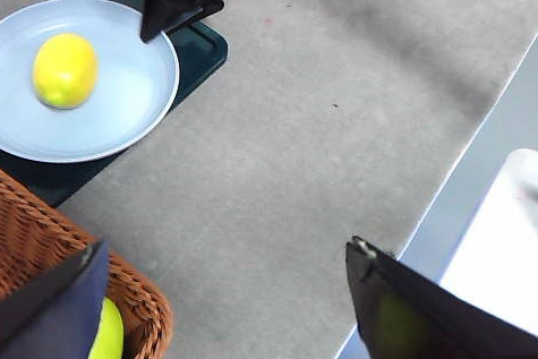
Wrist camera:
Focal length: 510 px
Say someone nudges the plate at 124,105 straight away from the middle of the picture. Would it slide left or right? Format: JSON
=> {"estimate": "left"}
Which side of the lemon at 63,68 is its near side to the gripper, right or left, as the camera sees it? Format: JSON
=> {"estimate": "right"}
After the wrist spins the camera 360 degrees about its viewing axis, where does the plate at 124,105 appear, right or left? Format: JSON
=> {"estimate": "left"}
